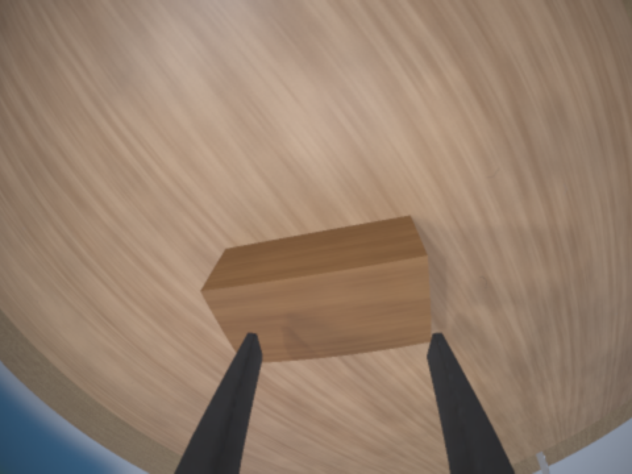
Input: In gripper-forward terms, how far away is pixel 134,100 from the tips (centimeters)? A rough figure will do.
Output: 6 cm
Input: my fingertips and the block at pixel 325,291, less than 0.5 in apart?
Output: no
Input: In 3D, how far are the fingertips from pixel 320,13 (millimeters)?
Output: 141 mm
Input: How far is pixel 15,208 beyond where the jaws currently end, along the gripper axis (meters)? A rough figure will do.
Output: 0.06 m
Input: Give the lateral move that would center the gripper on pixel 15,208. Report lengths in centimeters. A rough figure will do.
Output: left 27 cm
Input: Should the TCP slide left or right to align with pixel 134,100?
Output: left
